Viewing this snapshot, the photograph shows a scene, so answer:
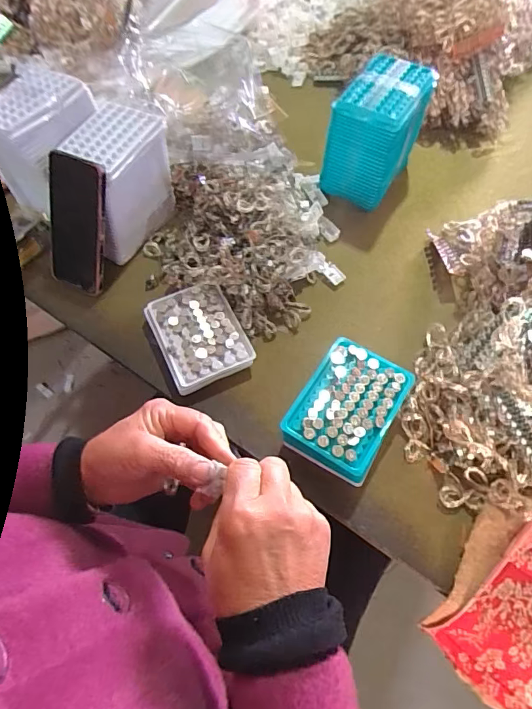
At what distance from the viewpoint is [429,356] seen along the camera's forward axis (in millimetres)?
538

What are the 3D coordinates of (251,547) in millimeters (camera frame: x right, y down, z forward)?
(-9, 119, 275)

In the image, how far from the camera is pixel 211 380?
20.46 inches

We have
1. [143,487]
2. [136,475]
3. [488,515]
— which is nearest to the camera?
[136,475]

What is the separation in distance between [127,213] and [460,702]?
114.3 centimetres

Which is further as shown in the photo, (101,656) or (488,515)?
(488,515)

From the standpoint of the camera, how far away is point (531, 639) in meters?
0.402

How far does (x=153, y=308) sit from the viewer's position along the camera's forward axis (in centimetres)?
56.2

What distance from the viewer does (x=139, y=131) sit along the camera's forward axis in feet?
1.862

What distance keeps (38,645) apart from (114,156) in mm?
502

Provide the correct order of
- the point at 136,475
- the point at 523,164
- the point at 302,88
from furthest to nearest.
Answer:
the point at 302,88, the point at 523,164, the point at 136,475

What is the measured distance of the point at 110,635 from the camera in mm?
286

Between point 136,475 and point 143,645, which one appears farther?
point 136,475

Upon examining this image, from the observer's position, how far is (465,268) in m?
0.573

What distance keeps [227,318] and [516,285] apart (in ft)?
1.175

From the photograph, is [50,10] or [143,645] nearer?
[143,645]

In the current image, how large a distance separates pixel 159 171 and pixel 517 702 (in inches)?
27.81

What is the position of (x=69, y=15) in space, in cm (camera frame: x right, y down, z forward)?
(-37.0, -63.9, 84.1)

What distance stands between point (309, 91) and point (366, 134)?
30.1cm

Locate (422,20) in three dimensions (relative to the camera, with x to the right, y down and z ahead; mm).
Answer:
(246, -524, 700)

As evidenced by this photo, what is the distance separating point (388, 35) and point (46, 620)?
0.919 m

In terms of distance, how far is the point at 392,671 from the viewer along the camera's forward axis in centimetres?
97.3

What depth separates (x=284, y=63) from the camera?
82.2cm
